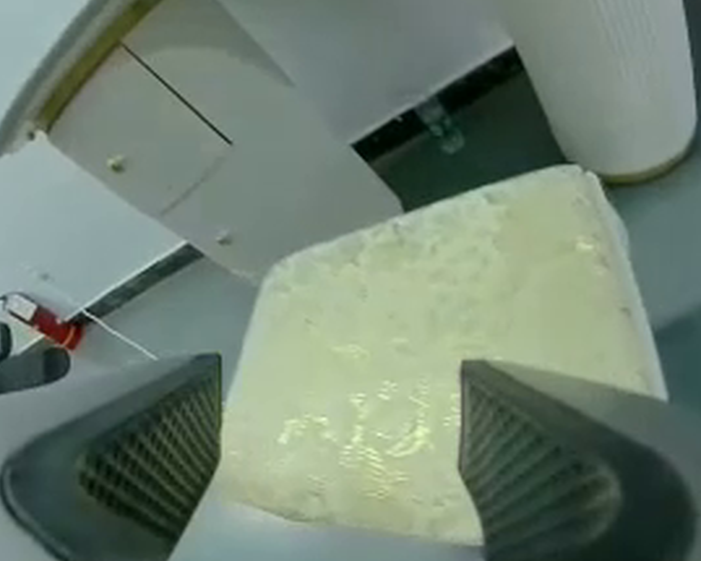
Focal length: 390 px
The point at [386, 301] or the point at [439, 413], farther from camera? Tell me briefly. The point at [386, 301] is the more distant one.
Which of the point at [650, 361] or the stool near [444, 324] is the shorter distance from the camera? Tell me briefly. That's the point at [650, 361].
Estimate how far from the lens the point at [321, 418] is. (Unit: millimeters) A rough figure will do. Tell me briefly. The point at [321, 418] sits about 310 mm away.
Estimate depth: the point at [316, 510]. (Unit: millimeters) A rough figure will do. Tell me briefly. It's 280 mm away.
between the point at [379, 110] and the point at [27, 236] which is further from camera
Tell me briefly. My answer is the point at [27, 236].
